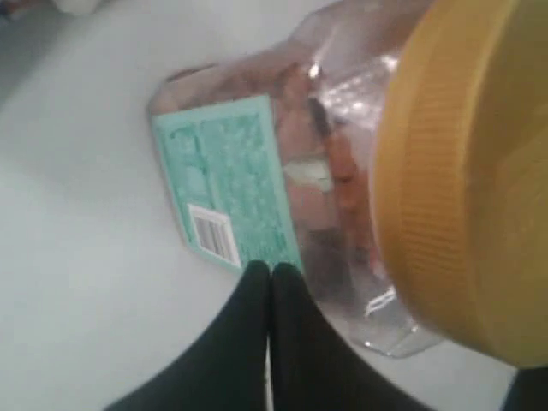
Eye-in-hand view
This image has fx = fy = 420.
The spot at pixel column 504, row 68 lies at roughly 7.4 centimeters from the camera.
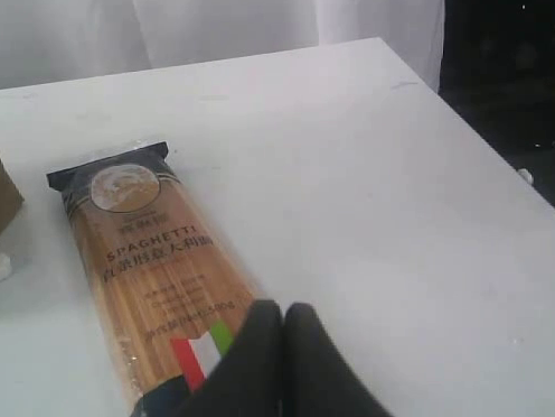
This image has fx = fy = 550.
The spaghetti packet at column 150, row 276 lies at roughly 34.0 centimeters from the camera.
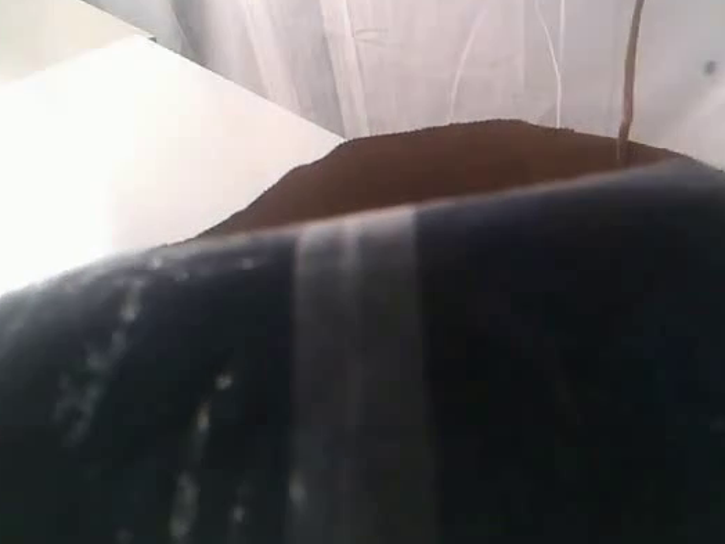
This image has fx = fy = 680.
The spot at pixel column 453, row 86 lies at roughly 71.1 centimeters from the camera.
